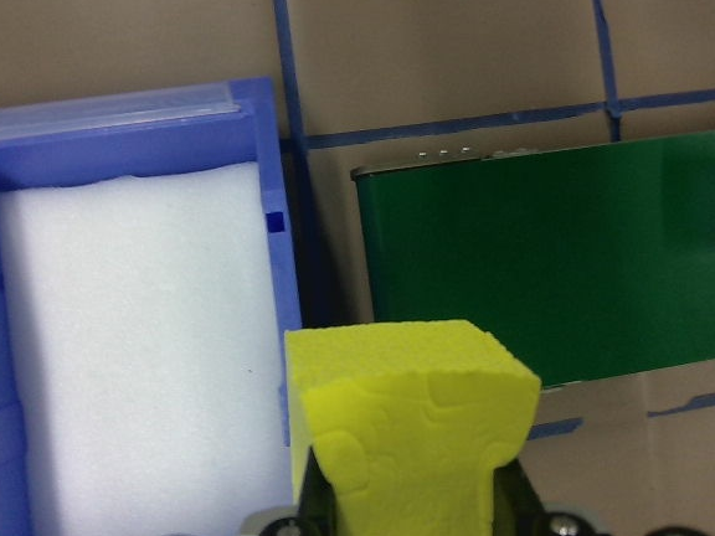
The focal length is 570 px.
Along the viewing direction, how far away is the spot at pixel <323, 300> in m? Leave out the unit. 0.417
What margin of depth does the spot at pixel <449, 42> have over the spot at pixel <687, 135> in m? Leave out the unit. 0.058
Looking at this photo, what's the depth of the spot at pixel <397, 488> in m? Leave out the unit. 0.128
Give me the depth of the spot at pixel <399, 344>. [m] Leave out the unit. 0.142
